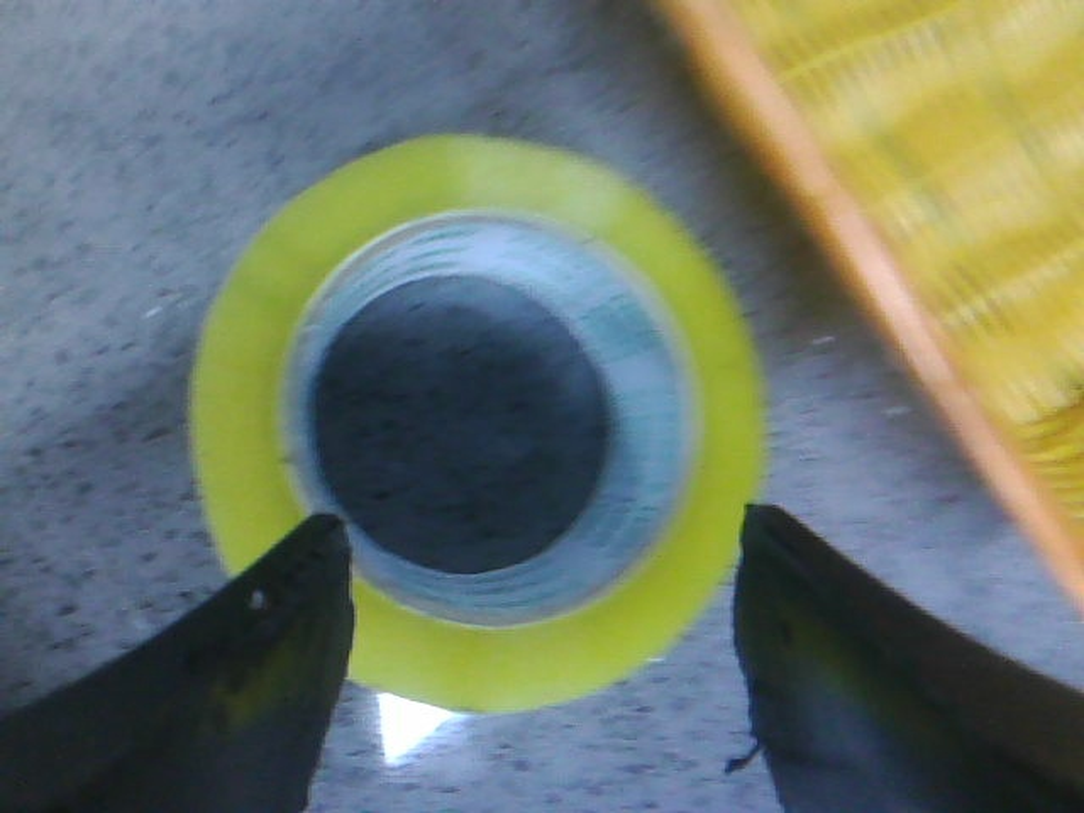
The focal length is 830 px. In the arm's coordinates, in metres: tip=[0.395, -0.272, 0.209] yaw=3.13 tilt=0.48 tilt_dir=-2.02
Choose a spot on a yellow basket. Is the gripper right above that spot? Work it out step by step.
Yellow basket: pixel (979, 263)
Where the gripper would land: (454, 534)
Gap right in the picture ~ 0.137 m
Gap up in the picture ~ 0.074 m
Picture right, in the arm's axes = (cos(yaw), sin(yaw)) = (cos(3.13), sin(3.13)) = (-1.000, 0.012)
Picture up, in the arm's axes = (-sin(yaw), cos(yaw)) = (-0.012, -1.000)
Move = gap right * picture right + gap up * picture up = 0.137 * (-1.000, 0.012) + 0.074 * (-0.012, -1.000) = (-0.138, -0.072) m
New position = tip + move = (0.395, -0.272) + (-0.138, -0.072) = (0.257, -0.344) m
Distance to move = sqrt((-0.138)**2 + (-0.072)**2) = 0.156 m
Lined up (within 0.02 m)? 0.156 >= 0.02, so no
